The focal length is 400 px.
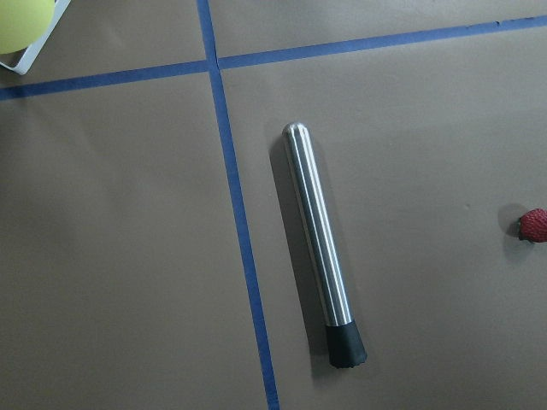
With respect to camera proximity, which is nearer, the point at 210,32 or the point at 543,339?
the point at 210,32

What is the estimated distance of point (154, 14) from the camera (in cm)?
33.1

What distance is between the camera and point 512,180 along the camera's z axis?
1.209ft

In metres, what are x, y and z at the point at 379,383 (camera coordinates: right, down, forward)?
(0.094, 0.158, 0.354)

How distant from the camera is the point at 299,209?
0.34 metres

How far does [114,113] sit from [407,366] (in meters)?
0.34

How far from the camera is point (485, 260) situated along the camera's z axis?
1.200 feet

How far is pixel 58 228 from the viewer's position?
0.32 metres

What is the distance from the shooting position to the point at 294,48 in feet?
1.13

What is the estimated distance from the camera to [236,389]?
340 mm

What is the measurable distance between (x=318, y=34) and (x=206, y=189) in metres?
0.17

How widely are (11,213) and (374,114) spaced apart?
31.5cm

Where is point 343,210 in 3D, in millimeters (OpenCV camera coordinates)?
(61, 3, 350)

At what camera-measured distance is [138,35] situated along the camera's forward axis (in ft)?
1.08

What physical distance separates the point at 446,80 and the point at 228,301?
0.28 metres

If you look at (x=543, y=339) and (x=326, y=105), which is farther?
(x=543, y=339)

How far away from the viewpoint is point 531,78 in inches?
14.58

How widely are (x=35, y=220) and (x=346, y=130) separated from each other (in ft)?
0.89

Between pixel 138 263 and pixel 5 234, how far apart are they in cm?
10.7

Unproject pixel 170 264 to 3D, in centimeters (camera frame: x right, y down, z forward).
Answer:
(-8.7, 4.8, 33.4)

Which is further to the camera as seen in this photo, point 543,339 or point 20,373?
point 543,339
